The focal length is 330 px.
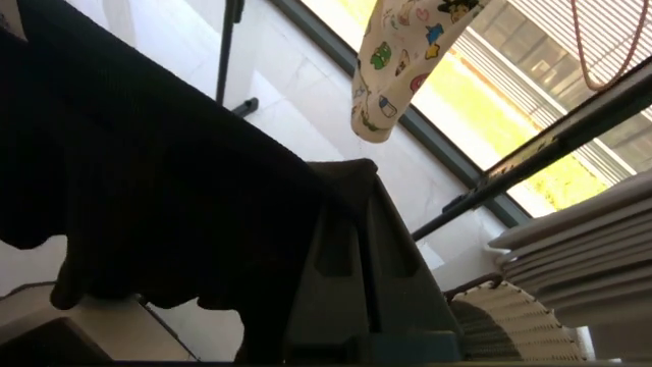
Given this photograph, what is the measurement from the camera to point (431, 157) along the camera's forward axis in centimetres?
135.0

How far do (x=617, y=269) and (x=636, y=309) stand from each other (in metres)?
0.15

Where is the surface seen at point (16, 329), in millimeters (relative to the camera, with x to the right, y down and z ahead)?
(-519, 248, 544)

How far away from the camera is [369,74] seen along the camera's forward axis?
0.61 m

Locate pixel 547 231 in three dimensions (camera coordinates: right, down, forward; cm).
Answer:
(73.9, 16.2, 107.6)

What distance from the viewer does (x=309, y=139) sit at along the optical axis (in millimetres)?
1203

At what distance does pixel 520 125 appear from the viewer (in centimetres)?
114.6

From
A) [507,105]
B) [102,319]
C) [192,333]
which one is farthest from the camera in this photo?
[507,105]

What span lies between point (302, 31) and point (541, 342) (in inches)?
54.56

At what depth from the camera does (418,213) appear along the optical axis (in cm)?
120.7

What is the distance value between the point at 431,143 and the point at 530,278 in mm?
614

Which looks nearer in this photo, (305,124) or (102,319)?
(102,319)

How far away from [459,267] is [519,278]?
23.1cm

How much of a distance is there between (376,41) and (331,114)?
27.45 inches

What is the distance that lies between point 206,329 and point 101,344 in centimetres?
28.5

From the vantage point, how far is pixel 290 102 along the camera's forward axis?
1.25 m

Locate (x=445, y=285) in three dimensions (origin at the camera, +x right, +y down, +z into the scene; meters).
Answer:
(0.413, 0.350, 1.113)

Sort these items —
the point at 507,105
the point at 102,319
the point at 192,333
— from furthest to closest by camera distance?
the point at 507,105 → the point at 192,333 → the point at 102,319

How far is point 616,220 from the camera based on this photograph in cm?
91.5

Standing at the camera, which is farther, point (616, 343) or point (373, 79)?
point (616, 343)

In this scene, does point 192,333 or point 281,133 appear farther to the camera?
point 281,133

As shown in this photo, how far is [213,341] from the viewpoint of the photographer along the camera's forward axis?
0.82 meters

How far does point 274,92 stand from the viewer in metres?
1.25
